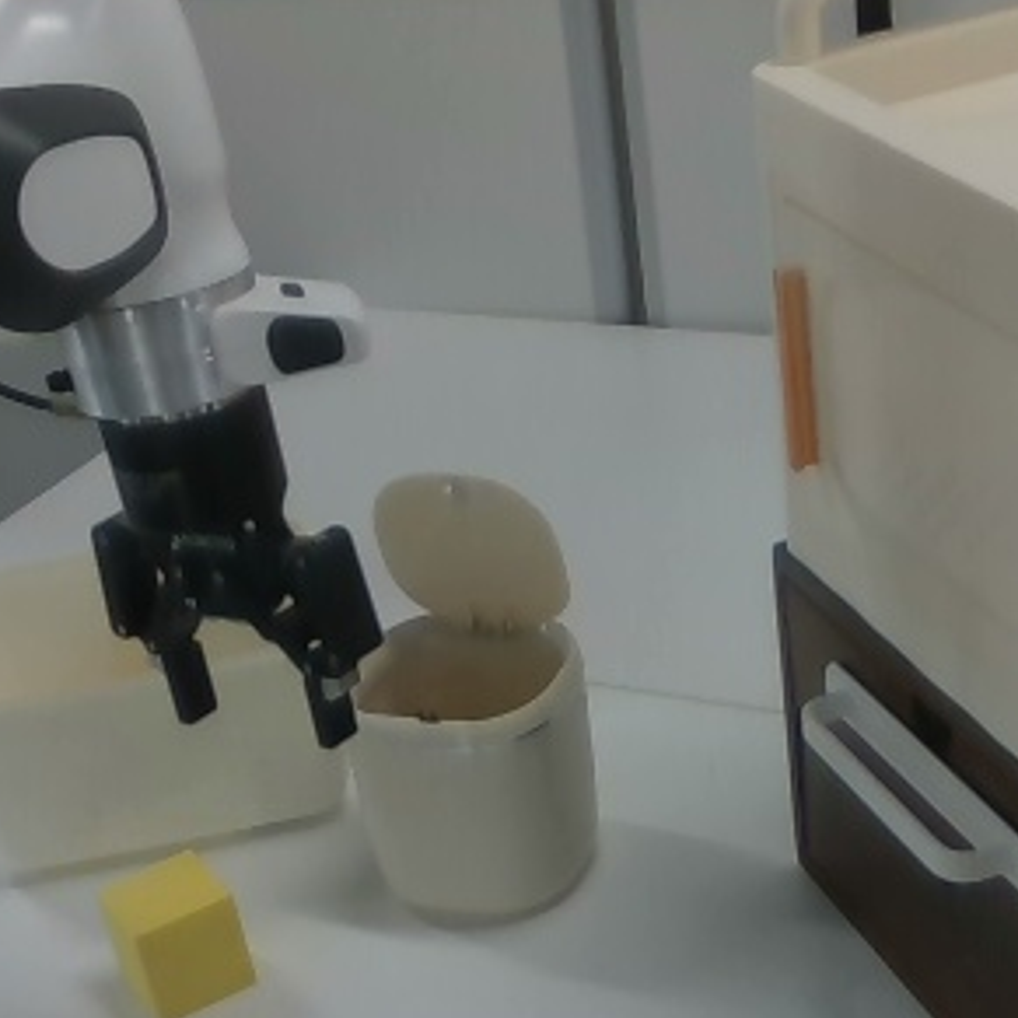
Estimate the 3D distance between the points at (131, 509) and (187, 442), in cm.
4.7
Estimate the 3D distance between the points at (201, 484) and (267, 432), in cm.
4.0
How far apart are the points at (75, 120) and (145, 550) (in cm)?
23.2
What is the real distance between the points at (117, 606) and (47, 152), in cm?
27.5
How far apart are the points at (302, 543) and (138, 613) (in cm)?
13.0
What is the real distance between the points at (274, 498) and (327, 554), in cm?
3.8
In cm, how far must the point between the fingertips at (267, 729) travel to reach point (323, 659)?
7.3
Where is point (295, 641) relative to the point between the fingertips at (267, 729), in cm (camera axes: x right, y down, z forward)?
2.1, -3.7, -6.1
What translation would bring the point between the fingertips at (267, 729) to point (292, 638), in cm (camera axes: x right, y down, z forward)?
1.9, -3.9, -6.0
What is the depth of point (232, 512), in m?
0.922
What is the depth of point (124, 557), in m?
0.991
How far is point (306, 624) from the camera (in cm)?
96.4
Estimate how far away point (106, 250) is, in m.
0.808
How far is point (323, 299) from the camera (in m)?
0.902
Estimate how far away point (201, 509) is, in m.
0.917
